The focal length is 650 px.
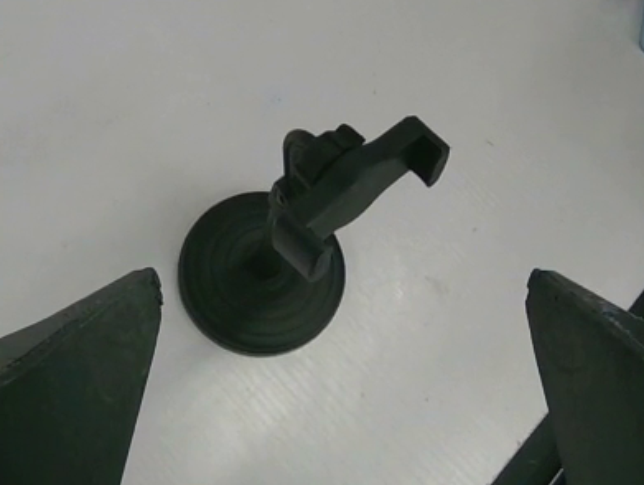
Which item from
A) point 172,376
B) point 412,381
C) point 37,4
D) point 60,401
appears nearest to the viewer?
point 60,401

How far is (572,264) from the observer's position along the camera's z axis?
49.6 cm

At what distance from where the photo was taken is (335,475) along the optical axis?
41.4cm

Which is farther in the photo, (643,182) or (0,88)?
(643,182)

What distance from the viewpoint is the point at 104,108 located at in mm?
460

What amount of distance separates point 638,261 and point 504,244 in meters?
0.12

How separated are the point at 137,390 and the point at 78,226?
32.1 centimetres

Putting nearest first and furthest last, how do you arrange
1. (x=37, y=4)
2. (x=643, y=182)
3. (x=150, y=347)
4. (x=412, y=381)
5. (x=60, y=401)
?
(x=60, y=401) < (x=150, y=347) < (x=412, y=381) < (x=37, y=4) < (x=643, y=182)

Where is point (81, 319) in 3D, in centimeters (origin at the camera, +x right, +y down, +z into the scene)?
(-4.1, 1.3, 11.3)

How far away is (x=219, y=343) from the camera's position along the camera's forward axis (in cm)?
41.9

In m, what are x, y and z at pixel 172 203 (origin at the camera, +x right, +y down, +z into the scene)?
(-0.103, -0.027, 0.448)

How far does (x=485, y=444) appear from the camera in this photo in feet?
1.44

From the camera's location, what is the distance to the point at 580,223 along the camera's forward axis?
0.51 metres

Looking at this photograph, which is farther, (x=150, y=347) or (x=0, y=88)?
(x=0, y=88)

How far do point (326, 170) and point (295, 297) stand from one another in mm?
197

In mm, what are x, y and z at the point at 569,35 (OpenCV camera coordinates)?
(225, -188, 569)

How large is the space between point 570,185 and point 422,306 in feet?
0.56

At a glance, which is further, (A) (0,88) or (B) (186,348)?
(A) (0,88)

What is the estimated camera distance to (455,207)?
1.609 feet

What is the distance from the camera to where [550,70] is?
552 mm

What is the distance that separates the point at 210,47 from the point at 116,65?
0.07 m

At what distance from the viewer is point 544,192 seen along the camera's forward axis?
51.1 cm

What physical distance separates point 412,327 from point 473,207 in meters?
0.11
